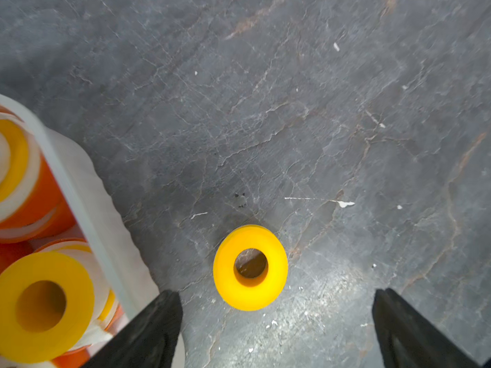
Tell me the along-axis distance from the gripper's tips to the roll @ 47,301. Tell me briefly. Around 3.3cm to go.
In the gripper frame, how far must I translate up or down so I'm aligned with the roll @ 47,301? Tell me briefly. 4.8cm down in the wrist view.
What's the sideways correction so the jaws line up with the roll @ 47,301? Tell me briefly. My estimate is 14.4cm to the left.
